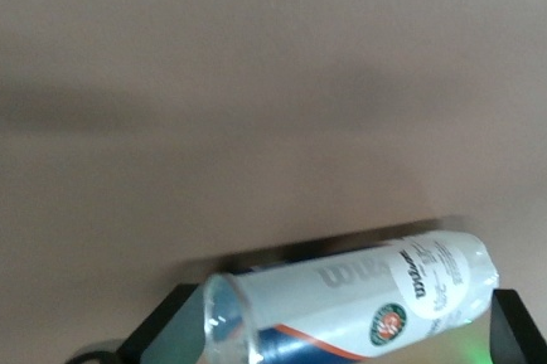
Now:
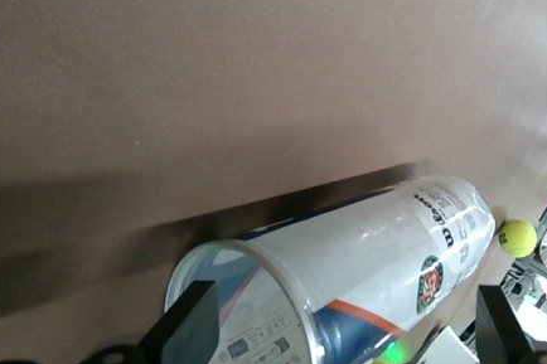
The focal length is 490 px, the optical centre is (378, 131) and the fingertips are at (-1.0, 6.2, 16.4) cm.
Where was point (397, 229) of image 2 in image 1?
[363, 279]
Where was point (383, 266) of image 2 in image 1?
[333, 305]
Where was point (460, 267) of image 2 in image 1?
[435, 315]
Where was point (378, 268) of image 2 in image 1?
[327, 306]
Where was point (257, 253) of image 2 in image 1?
[236, 286]
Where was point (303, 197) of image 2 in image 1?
[316, 244]
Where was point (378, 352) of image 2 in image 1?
out of view
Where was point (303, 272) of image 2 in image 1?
[263, 303]
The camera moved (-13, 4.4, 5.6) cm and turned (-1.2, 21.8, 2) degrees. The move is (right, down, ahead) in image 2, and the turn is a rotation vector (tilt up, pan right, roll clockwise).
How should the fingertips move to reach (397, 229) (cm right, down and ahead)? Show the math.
Same point in image 1: (363, 279)
Lens distortion: small
Without the rotation = (363, 279) rotated by (1.2, -21.8, -2) degrees = (171, 284)
Disparity in x = 171 - 397 = -226 px
Pixels from centre = 171 - 378 = -207 px
Depth = (focal length × move right - pixels from centre × move ahead) / disparity = (490 × (-13) - (-207) × 5.6) / (-226) = (-6370 - (-1159.2)) / (-226) = -5210.8 / (-226) = 23.1 cm
Right of the camera = (x - centre x) × depth / focal length = (397 - 378) × 23.1 / 490 = 0.9 cm
Down from the camera = (y - centre y) × depth / focal length = (229 - 131) × 23.1 / 490 = 4.6 cm
Offset = (right, down, depth) - fingertips = (0.9, 4.6, 23.1) - (-1.0, 6.2, 16.4) = (1.9, -1.6, 6.7) cm
Is that point where the fingertips would close? no
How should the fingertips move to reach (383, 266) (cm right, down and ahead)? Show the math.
Same point in image 1: (333, 305)
Lens distortion: small
Without the rotation = (333, 305) rotated by (1.2, -21.8, -2) degrees = (136, 318)
Disparity in x = 136 - 383 = -247 px
Pixels from centre = 136 - 378 = -242 px
Depth = (focal length × move right - pixels from centre × move ahead) / disparity = (490 × (-13) - (-242) × 5.6) / (-247) = (-6370 - (-1355.2)) / (-247) = -5014.8 / (-247) = 20.3 cm
Right of the camera = (x - centre x) × depth / focal length = (383 - 378) × 20.3 / 490 = 0.2 cm
Down from the camera = (y - centre y) × depth / focal length = (266 - 131) × 20.3 / 490 = 5.6 cm
Offset = (right, down, depth) - fingertips = (0.2, 5.6, 20.3) - (-1.0, 6.2, 16.4) = (1.2, -0.6, 3.9) cm
Is that point where the fingertips would close? no
